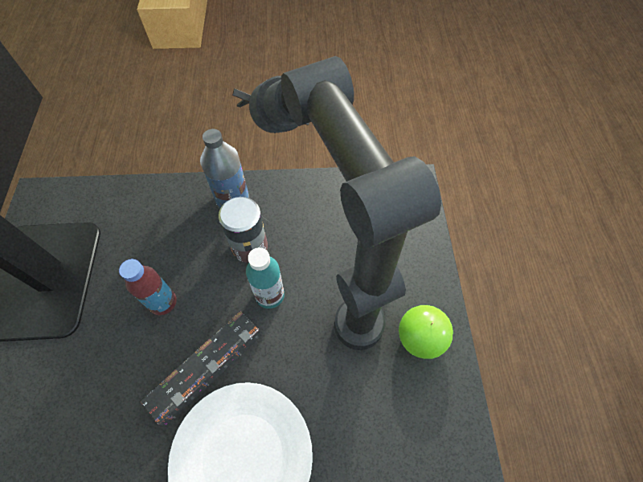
I'd like to know the distance between the bottle at (x=222, y=169) and the box at (x=200, y=369). Answer in a sentence. It comes to 321 mm.
Between pixel (x=344, y=24) and the bottle at (x=222, y=169), which is at greater depth? Answer in a sentence. That would be pixel (x=344, y=24).
Depth to the box at (x=200, y=369), please. Tell me briefly. Around 624 mm.
Along the viewing direction, how far away is pixel (x=612, y=138)? Tell me briefly. Depth: 1745 mm.
I want to know how far pixel (x=35, y=303) is from the camera. Answer in a sentence. The camera is 701 mm from pixel (x=35, y=303).
Need depth of pixel (x=210, y=262) from the camera. Answer in a sentence. The depth is 750 mm.
Does the camera see pixel (x=450, y=232) at a greater distance than pixel (x=378, y=73)? nope
